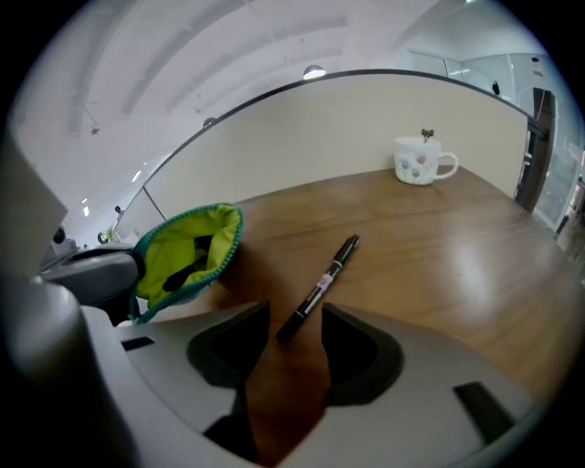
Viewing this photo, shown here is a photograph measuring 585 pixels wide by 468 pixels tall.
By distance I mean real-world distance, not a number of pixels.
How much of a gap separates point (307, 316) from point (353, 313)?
1.96 inches

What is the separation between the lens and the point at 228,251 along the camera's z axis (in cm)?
10.1

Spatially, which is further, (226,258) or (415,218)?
(415,218)

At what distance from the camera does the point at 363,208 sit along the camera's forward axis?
0.217 m

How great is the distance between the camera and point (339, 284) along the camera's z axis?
132 millimetres

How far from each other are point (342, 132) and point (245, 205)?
33.7 centimetres

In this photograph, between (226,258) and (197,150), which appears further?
(197,150)

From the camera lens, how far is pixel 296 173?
14.76 inches

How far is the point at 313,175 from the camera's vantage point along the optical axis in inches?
14.60

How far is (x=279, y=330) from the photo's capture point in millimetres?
112

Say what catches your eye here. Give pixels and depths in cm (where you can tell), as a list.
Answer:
- dark pen (186, 273)
- pouch (187, 246)
- black pen (320, 285): 12.9 cm

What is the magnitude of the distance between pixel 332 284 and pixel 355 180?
28.2 cm

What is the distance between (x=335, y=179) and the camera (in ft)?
1.149

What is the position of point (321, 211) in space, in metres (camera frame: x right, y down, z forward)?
(0.050, -0.042, 0.249)

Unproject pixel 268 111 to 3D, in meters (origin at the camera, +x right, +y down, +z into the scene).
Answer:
(-0.066, -0.313, 0.278)

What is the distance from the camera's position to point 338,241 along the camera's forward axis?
0.178 meters

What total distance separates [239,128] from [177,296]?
0.413 m
